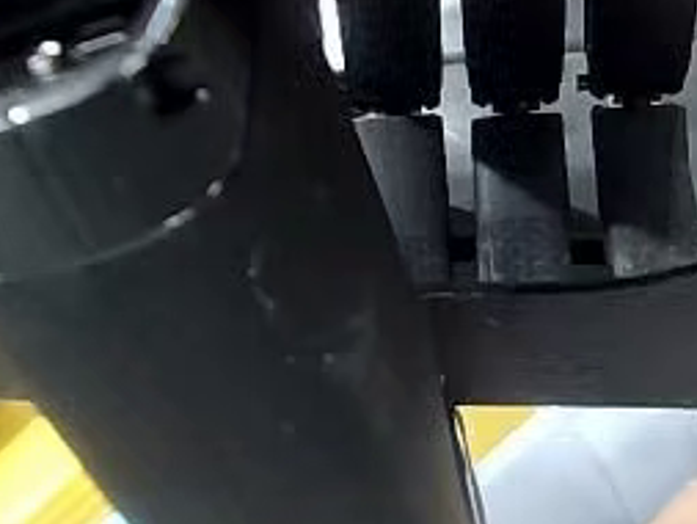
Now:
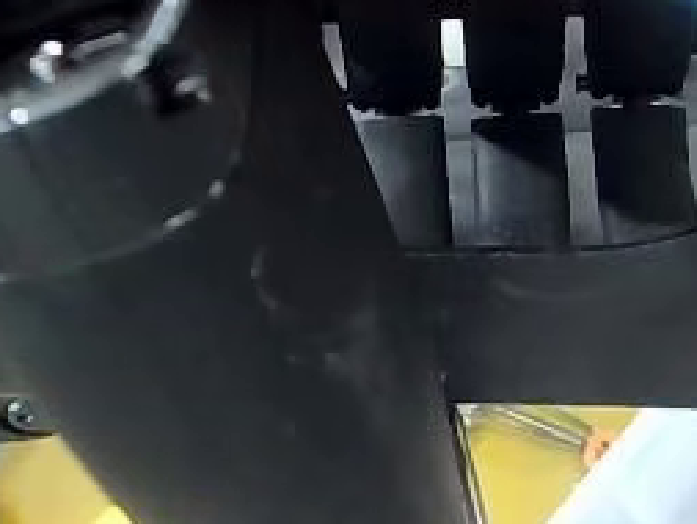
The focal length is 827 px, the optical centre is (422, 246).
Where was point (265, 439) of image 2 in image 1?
on the gripper
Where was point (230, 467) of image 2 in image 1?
on the gripper
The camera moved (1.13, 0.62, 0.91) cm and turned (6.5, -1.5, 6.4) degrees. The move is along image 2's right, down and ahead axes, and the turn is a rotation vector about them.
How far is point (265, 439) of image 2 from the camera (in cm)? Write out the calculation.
Same point in image 1: it moves with the camera, so can't triangulate
Depth by eye ≈ 6.7 cm
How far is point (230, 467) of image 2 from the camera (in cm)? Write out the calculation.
Same point in image 1: it moves with the camera, so can't triangulate
Depth by eye ≈ 6.8 cm
